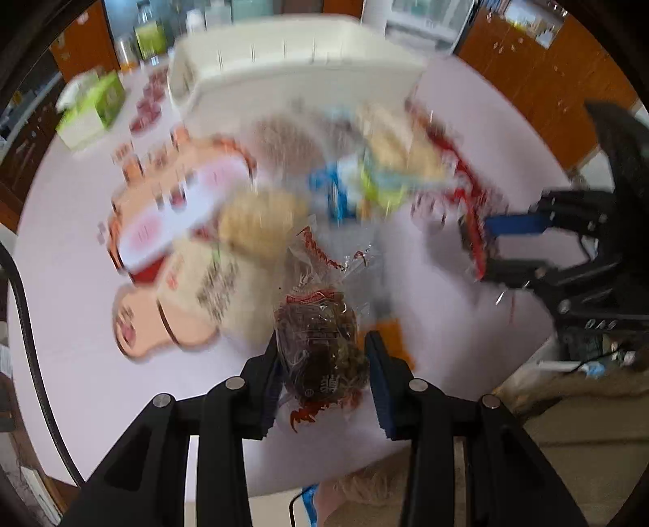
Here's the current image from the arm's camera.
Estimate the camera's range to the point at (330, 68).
roughly 195mm

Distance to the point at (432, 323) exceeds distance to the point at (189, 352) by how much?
roughly 32mm

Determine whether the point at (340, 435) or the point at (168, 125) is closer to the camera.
the point at (340, 435)

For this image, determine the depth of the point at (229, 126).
roughly 227mm

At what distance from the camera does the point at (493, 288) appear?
roughly 222mm

